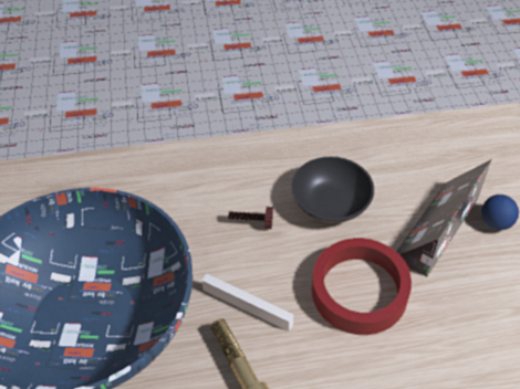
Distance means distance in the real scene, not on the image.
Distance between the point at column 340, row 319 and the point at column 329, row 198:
16.0 centimetres
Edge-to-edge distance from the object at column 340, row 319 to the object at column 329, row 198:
2.2 centimetres
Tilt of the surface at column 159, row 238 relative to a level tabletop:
57°
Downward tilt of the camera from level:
51°
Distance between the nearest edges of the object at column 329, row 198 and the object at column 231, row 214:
2.4 centimetres
